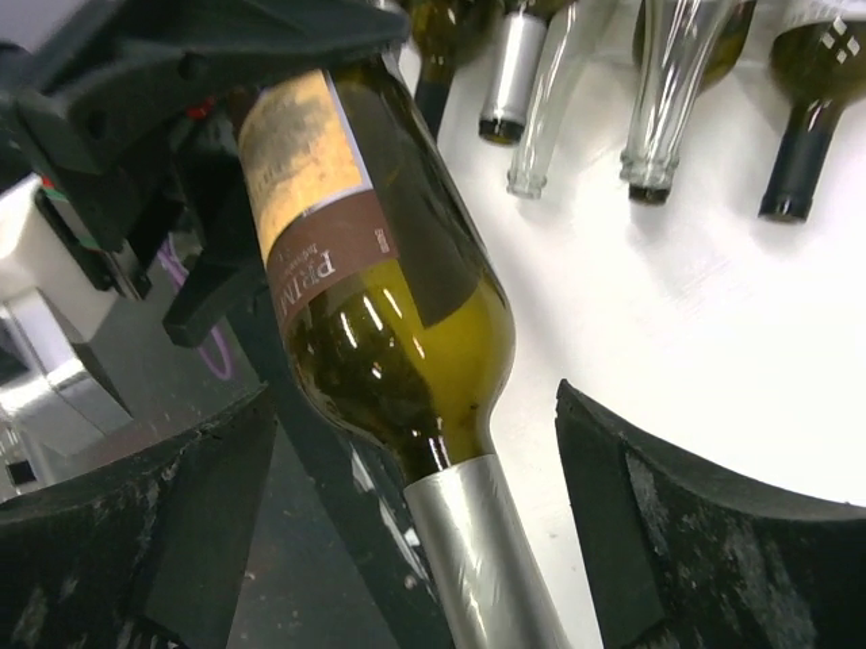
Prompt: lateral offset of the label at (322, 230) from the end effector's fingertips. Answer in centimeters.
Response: left 2.7cm

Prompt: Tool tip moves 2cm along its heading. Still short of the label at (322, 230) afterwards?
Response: yes

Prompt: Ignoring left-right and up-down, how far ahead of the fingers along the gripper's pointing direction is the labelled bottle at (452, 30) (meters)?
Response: 0.367m

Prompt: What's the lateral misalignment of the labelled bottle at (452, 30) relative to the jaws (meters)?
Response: right 0.021m

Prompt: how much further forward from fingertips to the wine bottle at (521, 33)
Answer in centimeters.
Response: 25.0cm

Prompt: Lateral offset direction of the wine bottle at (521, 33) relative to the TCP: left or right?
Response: right

